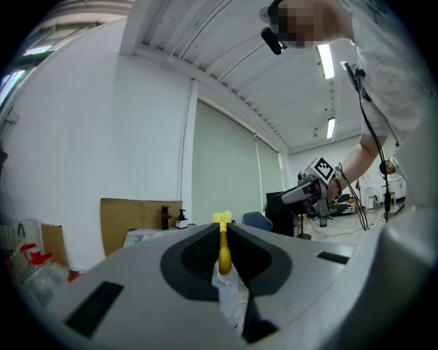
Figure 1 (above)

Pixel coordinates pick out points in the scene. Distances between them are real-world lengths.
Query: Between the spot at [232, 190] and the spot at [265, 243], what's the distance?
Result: 160.6 cm or so.
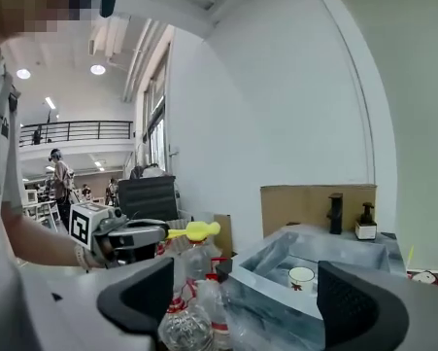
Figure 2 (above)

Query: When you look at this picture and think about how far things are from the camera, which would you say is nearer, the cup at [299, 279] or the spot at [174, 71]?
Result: That's the cup at [299, 279].
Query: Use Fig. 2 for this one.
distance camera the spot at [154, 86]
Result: 440.8 cm or so.
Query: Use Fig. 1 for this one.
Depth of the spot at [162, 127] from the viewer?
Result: 87.9 cm.
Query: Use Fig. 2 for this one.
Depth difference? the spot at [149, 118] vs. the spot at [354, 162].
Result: Roughly 418.8 cm.
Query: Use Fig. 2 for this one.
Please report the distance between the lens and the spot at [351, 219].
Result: About 46.3 cm.
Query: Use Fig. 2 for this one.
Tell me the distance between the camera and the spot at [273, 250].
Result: Estimated at 51.6 cm.
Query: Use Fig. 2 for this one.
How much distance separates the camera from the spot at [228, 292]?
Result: Maybe 36.6 cm.
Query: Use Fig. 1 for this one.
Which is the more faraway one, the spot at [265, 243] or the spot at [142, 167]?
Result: It's the spot at [142, 167].
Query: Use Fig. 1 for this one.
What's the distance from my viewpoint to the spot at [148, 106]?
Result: 79.4 cm.
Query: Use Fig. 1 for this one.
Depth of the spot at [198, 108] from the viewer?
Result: Roughly 149.8 cm from the viewpoint.
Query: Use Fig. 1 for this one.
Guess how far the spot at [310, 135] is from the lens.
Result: Roughly 304.6 cm from the viewpoint.
